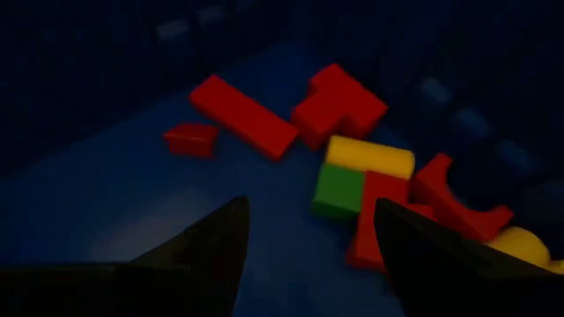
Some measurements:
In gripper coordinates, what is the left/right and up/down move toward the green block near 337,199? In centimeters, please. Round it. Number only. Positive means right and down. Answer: 2, 3
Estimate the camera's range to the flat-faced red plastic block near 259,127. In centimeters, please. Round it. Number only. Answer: 22
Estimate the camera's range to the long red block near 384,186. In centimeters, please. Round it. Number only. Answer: 19
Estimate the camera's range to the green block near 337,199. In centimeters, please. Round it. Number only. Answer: 19
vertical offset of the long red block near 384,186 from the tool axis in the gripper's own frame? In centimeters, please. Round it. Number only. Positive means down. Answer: 3
